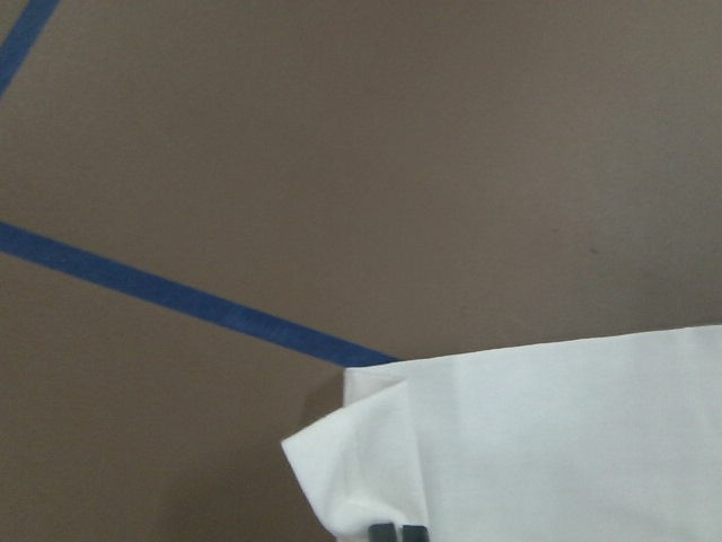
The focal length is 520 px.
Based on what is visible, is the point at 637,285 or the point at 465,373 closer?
the point at 465,373

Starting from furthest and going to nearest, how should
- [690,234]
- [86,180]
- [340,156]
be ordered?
1. [690,234]
2. [340,156]
3. [86,180]

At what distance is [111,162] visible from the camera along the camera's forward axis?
0.203 metres

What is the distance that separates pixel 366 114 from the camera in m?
0.233

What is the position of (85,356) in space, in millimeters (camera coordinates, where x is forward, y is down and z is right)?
(185, 29, -97)

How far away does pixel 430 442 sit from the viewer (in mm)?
200

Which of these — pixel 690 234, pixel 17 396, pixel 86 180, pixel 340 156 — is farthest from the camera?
pixel 690 234

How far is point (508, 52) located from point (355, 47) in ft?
0.254

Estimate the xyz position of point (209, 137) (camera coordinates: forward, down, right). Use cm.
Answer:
(21.4, -5.6, -6.2)

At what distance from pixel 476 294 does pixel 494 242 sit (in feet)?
0.085

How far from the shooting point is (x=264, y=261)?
0.207 metres

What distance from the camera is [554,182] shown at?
246 mm

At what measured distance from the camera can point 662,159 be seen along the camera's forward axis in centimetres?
26.4

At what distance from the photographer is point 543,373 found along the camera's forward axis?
219mm

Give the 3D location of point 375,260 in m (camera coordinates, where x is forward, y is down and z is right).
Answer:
(0.217, -0.006, 0.006)

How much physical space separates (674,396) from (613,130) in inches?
5.12

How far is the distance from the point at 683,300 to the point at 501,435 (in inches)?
4.54

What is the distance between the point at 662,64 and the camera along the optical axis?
28.0 centimetres

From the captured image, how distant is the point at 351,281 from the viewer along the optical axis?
0.698 feet

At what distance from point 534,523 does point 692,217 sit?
6.61 inches

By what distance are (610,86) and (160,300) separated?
23.9cm

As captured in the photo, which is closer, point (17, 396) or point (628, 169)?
point (17, 396)
